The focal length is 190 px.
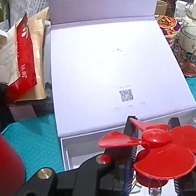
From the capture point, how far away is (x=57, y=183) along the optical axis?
81 mm

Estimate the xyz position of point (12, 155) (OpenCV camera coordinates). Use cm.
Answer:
(-13.3, 8.7, 26.0)

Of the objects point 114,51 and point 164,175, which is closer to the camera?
point 164,175

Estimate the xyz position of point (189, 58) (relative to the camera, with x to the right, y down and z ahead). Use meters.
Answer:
(0.213, -0.091, 0.405)

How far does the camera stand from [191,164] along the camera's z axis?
0.070m

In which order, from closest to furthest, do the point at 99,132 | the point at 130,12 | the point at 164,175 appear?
the point at 164,175
the point at 99,132
the point at 130,12

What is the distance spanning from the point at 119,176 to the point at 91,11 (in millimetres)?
336

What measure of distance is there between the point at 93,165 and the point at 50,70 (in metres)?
0.274

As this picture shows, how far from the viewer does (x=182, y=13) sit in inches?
19.48

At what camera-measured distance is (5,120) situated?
33.3 centimetres

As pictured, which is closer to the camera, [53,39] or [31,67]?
[31,67]

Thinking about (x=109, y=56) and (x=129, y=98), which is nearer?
(x=129, y=98)

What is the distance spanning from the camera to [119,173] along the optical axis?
79 mm

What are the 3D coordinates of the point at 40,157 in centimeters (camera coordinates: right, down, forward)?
(-10.0, 9.9, 30.1)

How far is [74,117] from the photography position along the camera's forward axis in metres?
0.276

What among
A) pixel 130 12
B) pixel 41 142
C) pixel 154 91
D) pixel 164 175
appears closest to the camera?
pixel 164 175

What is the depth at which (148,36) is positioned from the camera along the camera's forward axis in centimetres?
34.7

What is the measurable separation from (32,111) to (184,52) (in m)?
0.357

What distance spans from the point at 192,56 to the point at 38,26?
0.342 metres

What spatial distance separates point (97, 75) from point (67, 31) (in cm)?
11.5

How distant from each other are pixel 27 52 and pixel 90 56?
0.111m

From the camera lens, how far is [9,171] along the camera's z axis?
0.239 metres

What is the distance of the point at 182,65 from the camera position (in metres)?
0.436
